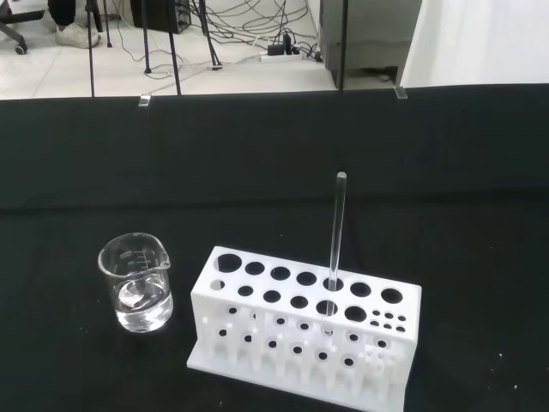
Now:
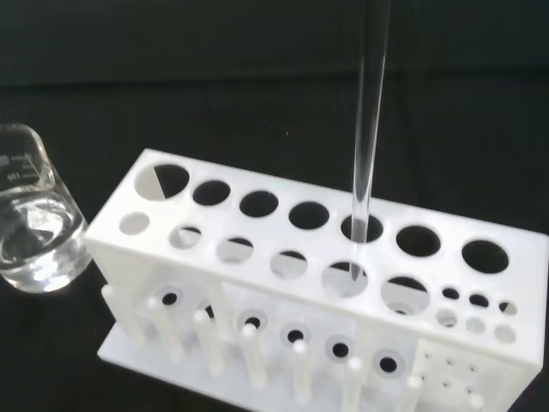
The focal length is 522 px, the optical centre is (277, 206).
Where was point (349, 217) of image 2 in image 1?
[327, 279]
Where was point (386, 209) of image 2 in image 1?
[345, 275]
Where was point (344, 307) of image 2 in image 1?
[327, 320]
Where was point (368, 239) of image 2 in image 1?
[336, 289]
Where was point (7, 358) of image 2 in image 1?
[131, 369]
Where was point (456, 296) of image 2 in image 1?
[378, 314]
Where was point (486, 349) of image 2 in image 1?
[392, 335]
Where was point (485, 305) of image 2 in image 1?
[392, 317]
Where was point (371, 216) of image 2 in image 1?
[337, 278]
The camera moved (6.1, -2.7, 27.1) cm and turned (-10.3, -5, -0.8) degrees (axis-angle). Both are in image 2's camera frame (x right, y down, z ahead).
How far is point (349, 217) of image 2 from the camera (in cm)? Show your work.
Same point in image 1: (327, 279)
Lens distortion: small
With the camera's turn undone = (327, 279) rotated by (10.3, 5, 0.8) degrees = (373, 186)
Disparity in y = 186 - 217 = -31 px
Pixels from centre = 186 - 206 = -20 px
Depth = (focal length * move down - pixels from centre * move ahead) / disparity = (522 * (-2.7) - (-20) * 27.1) / (-31) = (-1409.4 - (-542)) / (-31) = -867.4 / (-31) = 28.0 cm
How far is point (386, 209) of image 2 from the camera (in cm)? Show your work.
Same point in image 1: (345, 275)
Lens distortion: small
With the camera's turn undone = (345, 275) rotated by (10.3, 5, 0.8) degrees = (391, 182)
Disparity in y = 182 - 209 = -27 px
Pixels from centre = 182 - 206 = -24 px
Depth = (focal length * move down - pixels from centre * move ahead) / disparity = (522 * (-2.7) - (-24) * 27.1) / (-27) = (-1409.4 - (-650.4)) / (-27) = -759 / (-27) = 28.1 cm
